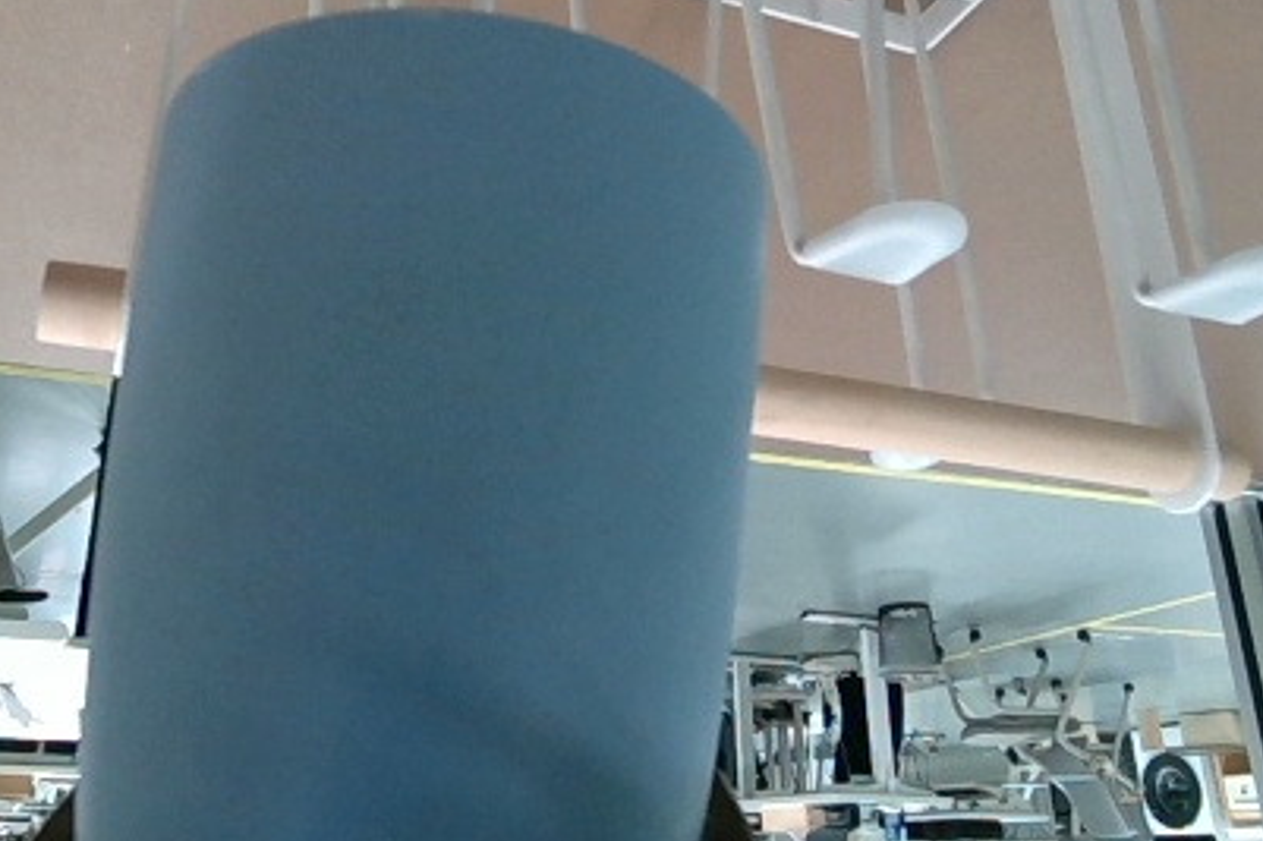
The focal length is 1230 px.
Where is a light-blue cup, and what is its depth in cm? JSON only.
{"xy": [426, 477], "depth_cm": 10.3}
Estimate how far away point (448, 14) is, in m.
0.104
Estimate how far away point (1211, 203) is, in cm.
50.0
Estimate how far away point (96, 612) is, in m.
0.120
